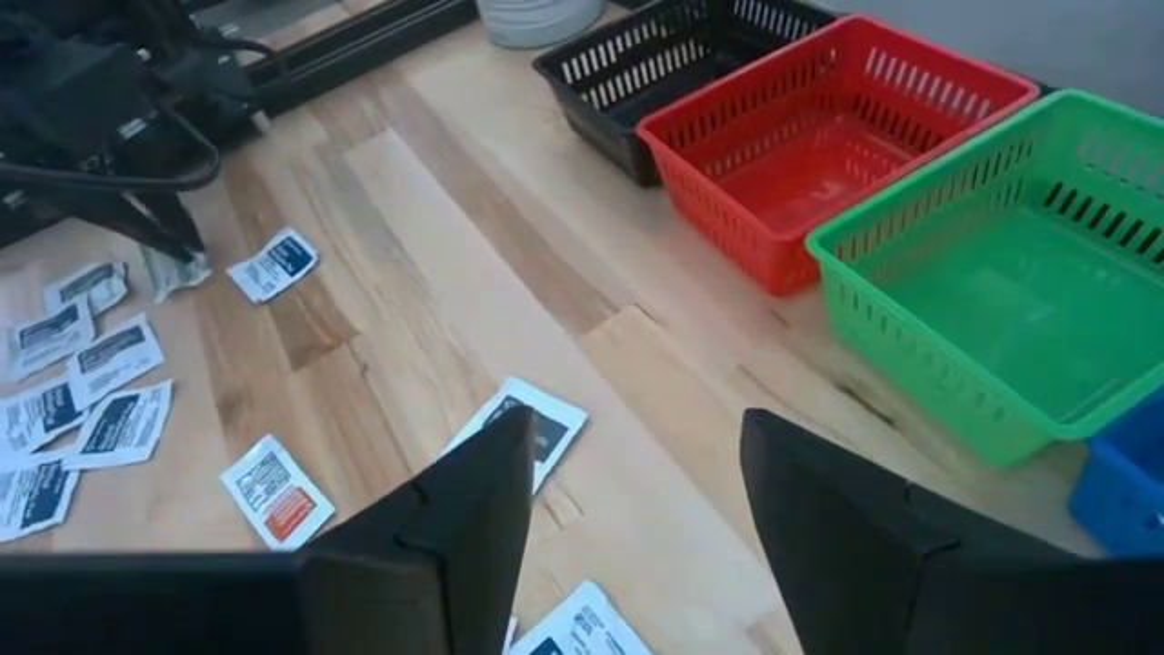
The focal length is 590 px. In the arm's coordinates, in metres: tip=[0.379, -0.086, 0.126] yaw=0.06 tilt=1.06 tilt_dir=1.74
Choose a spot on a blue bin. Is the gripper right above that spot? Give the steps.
Blue bin: pixel (1117, 497)
Where the gripper would land: (687, 618)
Gap right in the picture ~ 0.133 m
Gap up in the picture ~ 0.019 m
Picture right, in the arm's axes = (cos(yaw), sin(yaw)) = (cos(0.06), sin(0.06)) = (0.998, 0.060)
Picture up, in the arm's axes = (-sin(yaw), cos(yaw)) = (-0.060, 0.998)
Move = gap right * picture right + gap up * picture up = 0.133 * (0.998, 0.060) + 0.019 * (-0.060, 0.998) = (0.132, 0.027) m
Goal = tip + move = (0.379, -0.086) + (0.132, 0.027) = (0.511, -0.059) m
Distance to move = sqrt(0.132**2 + 0.027**2) = 0.135 m
Lined up (within 0.02 m)? 0.135 >= 0.02, so no
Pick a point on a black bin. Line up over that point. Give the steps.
Black bin: pixel (615, 73)
Where the gripper would land: (687, 618)
Gap right in the picture ~ -0.009 m
Gap up in the picture ~ 0.332 m
Picture right, in the arm's axes = (cos(yaw), sin(yaw)) = (cos(0.06), sin(0.06)) = (0.998, 0.060)
Picture up, in the arm's axes = (-sin(yaw), cos(yaw)) = (-0.060, 0.998)
Move = gap right * picture right + gap up * picture up = -0.009 * (0.998, 0.060) + 0.332 * (-0.060, 0.998) = (-0.029, 0.331) m
Goal = tip + move = (0.379, -0.086) + (-0.029, 0.331) = (0.350, 0.245) m
Distance to move = sqrt((-0.029)**2 + 0.331**2) = 0.332 m
Lined up before moving (within 0.02 m)? 0.332 >= 0.02, so no
